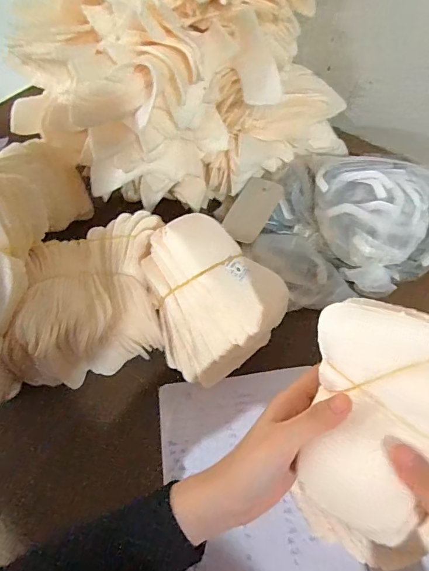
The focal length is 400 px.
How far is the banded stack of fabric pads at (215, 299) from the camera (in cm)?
42.3
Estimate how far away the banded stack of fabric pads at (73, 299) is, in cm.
42.9
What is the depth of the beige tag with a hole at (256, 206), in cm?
52.3
